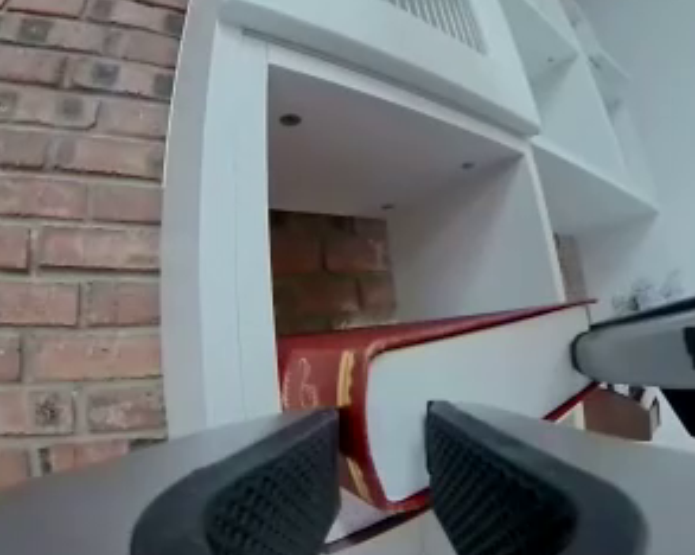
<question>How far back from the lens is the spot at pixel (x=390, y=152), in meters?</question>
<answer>The range from the camera to the spot at pixel (x=390, y=152) is 0.288 meters.</answer>
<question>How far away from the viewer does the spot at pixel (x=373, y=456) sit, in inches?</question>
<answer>The range from the camera to the spot at pixel (x=373, y=456) is 4.5 inches.</answer>
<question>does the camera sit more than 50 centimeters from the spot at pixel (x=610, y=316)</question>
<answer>yes</answer>
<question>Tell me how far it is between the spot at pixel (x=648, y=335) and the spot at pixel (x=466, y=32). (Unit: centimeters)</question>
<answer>The spot at pixel (x=466, y=32) lies at a distance from the spot at pixel (x=648, y=335) of about 29.0 centimeters.</answer>
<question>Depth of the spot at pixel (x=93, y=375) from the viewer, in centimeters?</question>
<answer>The range from the camera to the spot at pixel (x=93, y=375) is 34.7 centimeters.</answer>
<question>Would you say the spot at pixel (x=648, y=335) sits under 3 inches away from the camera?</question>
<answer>no</answer>
